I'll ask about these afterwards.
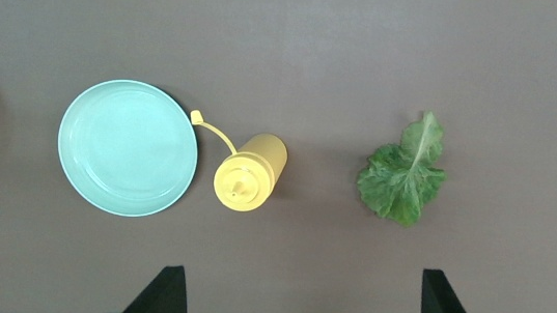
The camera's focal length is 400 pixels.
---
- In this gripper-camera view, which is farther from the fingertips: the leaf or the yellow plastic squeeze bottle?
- The leaf.
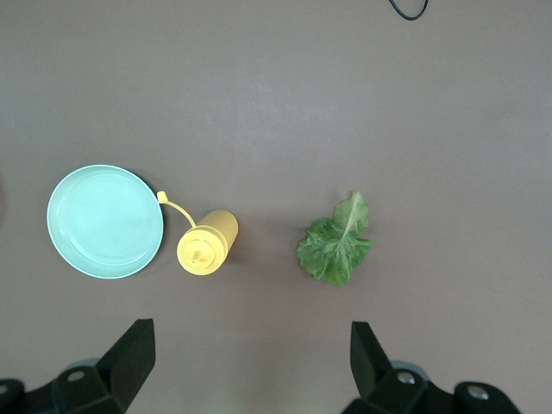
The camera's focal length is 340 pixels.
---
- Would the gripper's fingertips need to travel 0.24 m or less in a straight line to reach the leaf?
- No.
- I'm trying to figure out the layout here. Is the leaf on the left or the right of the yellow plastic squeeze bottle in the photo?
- Right.
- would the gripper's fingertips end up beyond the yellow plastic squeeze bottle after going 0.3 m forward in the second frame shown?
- Yes.
